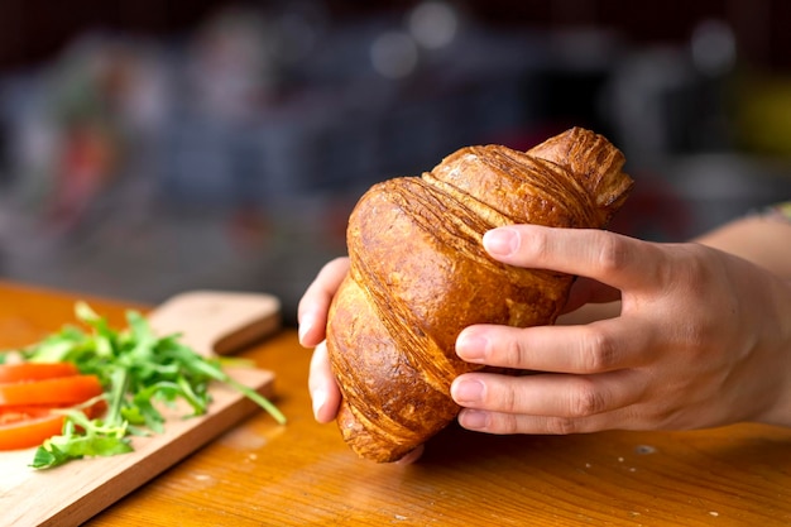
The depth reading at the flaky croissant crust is 0.570 m.
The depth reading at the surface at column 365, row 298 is 0.594 m.
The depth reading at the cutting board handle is 0.811 m.
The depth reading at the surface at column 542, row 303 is 0.582 m.
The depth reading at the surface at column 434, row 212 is 0.581 m.
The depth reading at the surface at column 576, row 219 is 0.584 m.
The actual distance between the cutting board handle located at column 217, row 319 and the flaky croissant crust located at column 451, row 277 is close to 0.268 m.
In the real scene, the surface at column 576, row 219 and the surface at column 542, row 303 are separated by 0.035 m, point to point.
